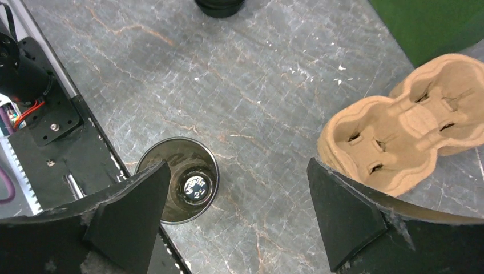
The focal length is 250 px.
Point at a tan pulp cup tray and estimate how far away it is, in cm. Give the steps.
Position in the image: (383, 138)
Opposite edges: (391, 91), (434, 168)
Span in pixels = √((434 - 391)² + (168 - 91)²) = 88 px
Real span ≈ 10.5 cm
Depth = focal length · real span / span in pixels = 250 · 10.5 / 88 = 29.8 cm
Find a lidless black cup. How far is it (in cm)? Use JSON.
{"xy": [189, 157], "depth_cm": 30.8}
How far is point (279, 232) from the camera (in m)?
0.32
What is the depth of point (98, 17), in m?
0.43
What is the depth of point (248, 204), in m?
0.33
